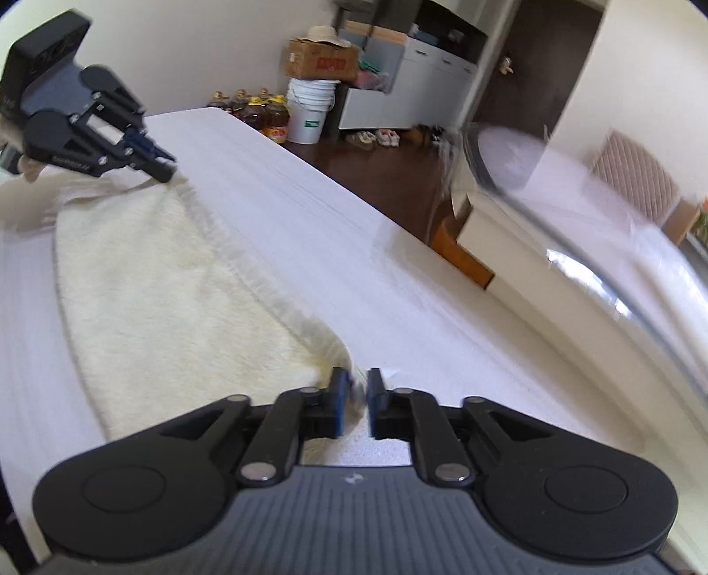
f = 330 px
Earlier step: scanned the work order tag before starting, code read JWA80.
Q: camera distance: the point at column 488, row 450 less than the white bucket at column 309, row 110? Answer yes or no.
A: Yes.
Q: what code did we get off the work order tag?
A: The work order tag code was JWA80.
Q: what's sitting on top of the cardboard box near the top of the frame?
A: It looks like a light-coloured brimmed hat.
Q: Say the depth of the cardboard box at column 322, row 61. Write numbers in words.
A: One thousand five hundred fifty-seven millimetres.
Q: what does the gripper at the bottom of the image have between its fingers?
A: It's pinching the edge of a pale cream cloth.
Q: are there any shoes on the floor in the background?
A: Yes, there are some shoes on the floor by the white cabinet.
